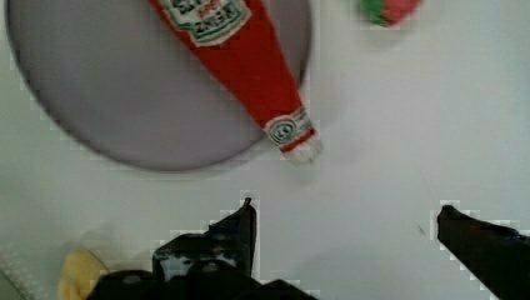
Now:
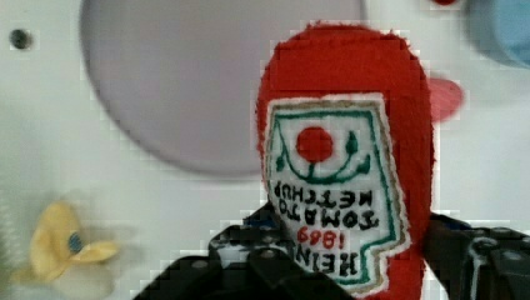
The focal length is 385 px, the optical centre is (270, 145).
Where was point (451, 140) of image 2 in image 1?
[481, 141]
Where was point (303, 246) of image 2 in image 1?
moved
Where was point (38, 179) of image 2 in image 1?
out of view
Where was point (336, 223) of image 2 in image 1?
moved
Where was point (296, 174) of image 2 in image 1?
moved
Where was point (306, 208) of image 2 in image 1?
moved
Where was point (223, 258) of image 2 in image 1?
on the gripper
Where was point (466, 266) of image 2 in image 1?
on the gripper
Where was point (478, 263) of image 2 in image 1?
on the gripper
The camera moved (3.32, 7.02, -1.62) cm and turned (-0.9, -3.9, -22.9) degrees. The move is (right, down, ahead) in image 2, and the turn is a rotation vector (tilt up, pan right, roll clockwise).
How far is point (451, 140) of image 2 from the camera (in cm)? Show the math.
Same point in image 1: (481, 141)
Lens distortion: small
Corrected for the turn = (481, 141) rotated by (0.9, 3.9, 22.9) degrees = (501, 226)
Parallax in y = 226 - 140 = 86 px
Pixels from centre = 226 - 145 = 81 px
Depth = (focal length · move down - pixels from centre · move ahead) / parallax = (385 · 7.02 - 81 · (-1.62)) / 86 = (2702.7 - (-131.22)) / 86 = 2833.92 / 86 = 33.0 cm
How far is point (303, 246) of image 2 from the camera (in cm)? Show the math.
Same point in image 1: it moved, so can't triangulate
Depth by eye ≈ 13.1 cm
